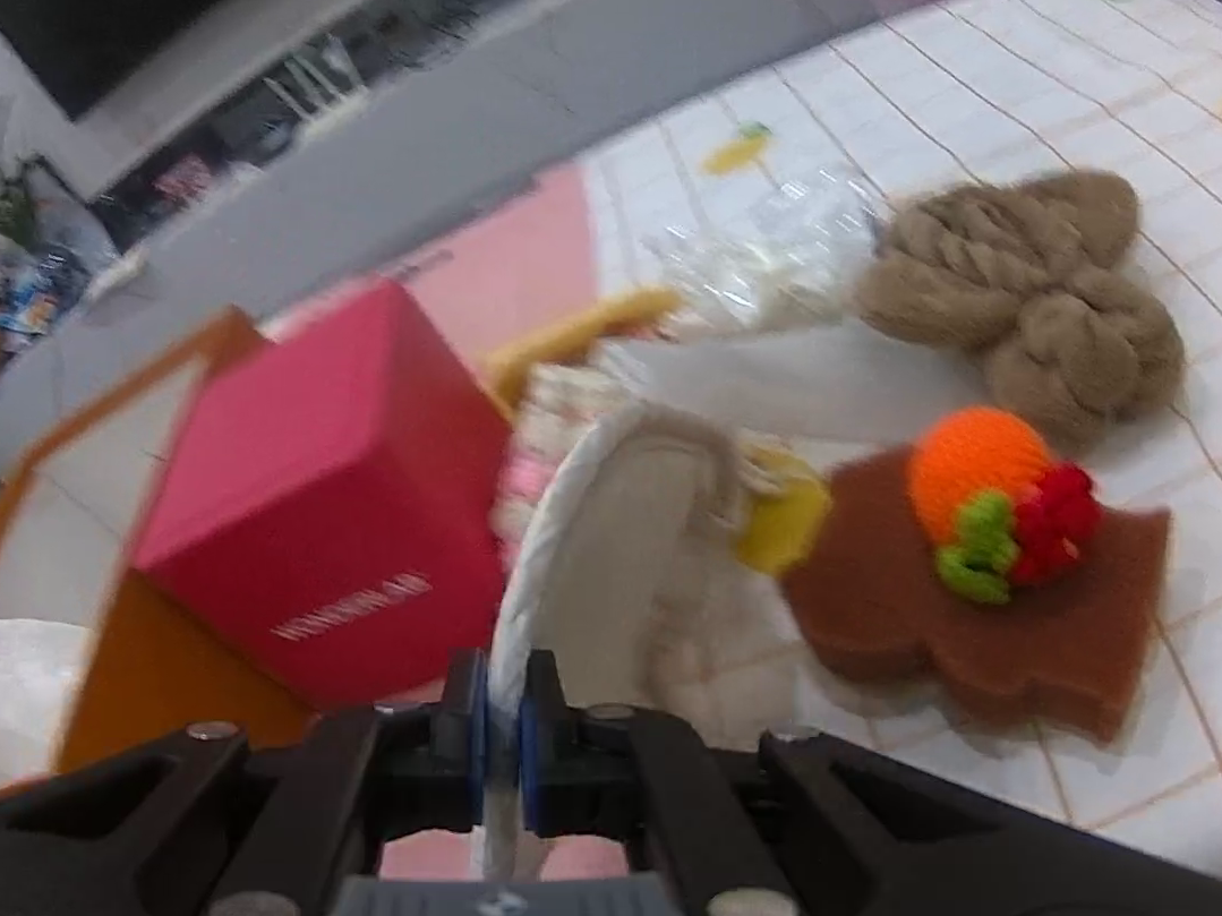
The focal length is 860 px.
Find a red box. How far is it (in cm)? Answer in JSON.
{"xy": [327, 478], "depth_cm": 27.0}
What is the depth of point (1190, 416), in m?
0.228
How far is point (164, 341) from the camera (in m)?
2.092
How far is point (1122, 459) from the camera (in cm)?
23.6
